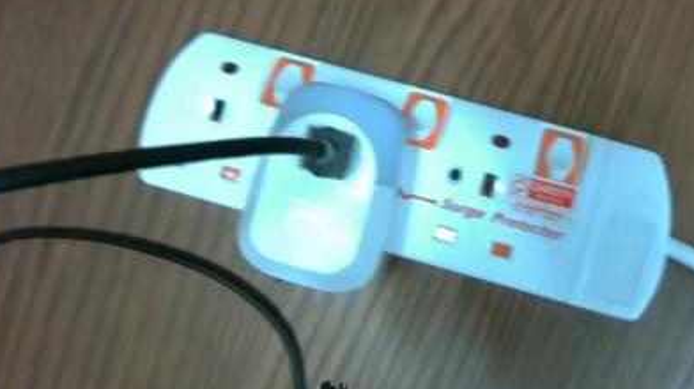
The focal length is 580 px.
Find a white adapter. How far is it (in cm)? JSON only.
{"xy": [314, 227], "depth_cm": 18.9}
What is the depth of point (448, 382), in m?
0.244
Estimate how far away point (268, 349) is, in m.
0.247
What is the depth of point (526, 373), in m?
0.242
